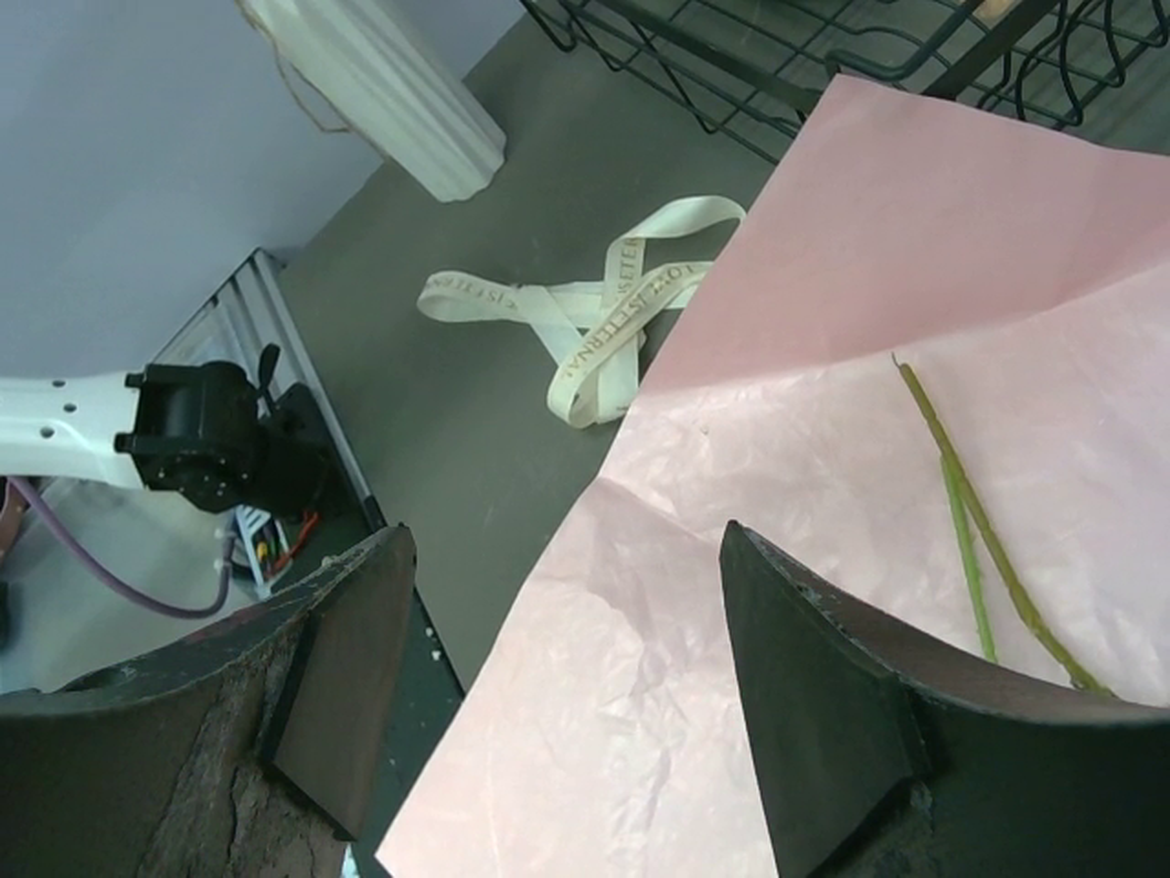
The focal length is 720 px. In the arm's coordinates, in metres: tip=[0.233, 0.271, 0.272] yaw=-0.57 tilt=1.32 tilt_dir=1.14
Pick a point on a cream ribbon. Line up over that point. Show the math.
Cream ribbon: pixel (595, 383)
Going straight down, the gripper lands at: (807, 670)
Offset right in the picture ≈ -0.104 m
Offset up in the picture ≈ 0.176 m
Picture right, in the arm's axes = (cos(yaw), sin(yaw)) = (cos(-0.57), sin(-0.57)) = (0.842, -0.540)
Picture up, in the arm's axes = (-sin(yaw), cos(yaw)) = (0.540, 0.842)
Move = offset right * picture right + offset up * picture up = -0.104 * (0.842, -0.540) + 0.176 * (0.540, 0.842) = (0.007, 0.204) m
New position = tip + move = (0.233, 0.271) + (0.007, 0.204) = (0.240, 0.475) m
Length of the move = sqrt(0.007^2 + 0.204^2) = 0.204 m
Already lined up (within 0.02 m)? 0.204 >= 0.02, so no
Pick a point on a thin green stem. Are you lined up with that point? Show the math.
Thin green stem: pixel (1030, 613)
Going straight down, the gripper lands at: (807, 670)
Offset right in the picture ≈ 0.102 m
Offset up in the picture ≈ 0.019 m
Picture right, in the arm's axes = (cos(yaw), sin(yaw)) = (cos(-0.57), sin(-0.57)) = (0.842, -0.540)
Picture up, in the arm's axes = (-sin(yaw), cos(yaw)) = (0.540, 0.842)
Move = offset right * picture right + offset up * picture up = 0.102 * (0.842, -0.540) + 0.019 * (0.540, 0.842) = (0.096, -0.039) m
New position = tip + move = (0.233, 0.271) + (0.096, -0.039) = (0.329, 0.232) m
Length of the move = sqrt(0.096^2 + (-0.039)^2) = 0.104 m
Lined up (within 0.02 m)? 0.104 >= 0.02, so no
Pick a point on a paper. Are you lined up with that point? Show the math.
Paper: pixel (989, 247)
Going straight down, the gripper lands at: (807, 670)
Offset right in the picture ≈ 0.115 m
Offset up in the picture ≈ 0.169 m
Picture right, in the arm's axes = (cos(yaw), sin(yaw)) = (cos(-0.57), sin(-0.57)) = (0.842, -0.540)
Picture up, in the arm's axes = (-sin(yaw), cos(yaw)) = (0.540, 0.842)
Move = offset right * picture right + offset up * picture up = 0.115 * (0.842, -0.540) + 0.169 * (0.540, 0.842) = (0.188, 0.080) m
New position = tip + move = (0.233, 0.271) + (0.188, 0.080) = (0.421, 0.351) m
Length of the move = sqrt(0.188^2 + 0.080^2) = 0.204 m
Lined up (within 0.02 m)? 0.204 >= 0.02, so no
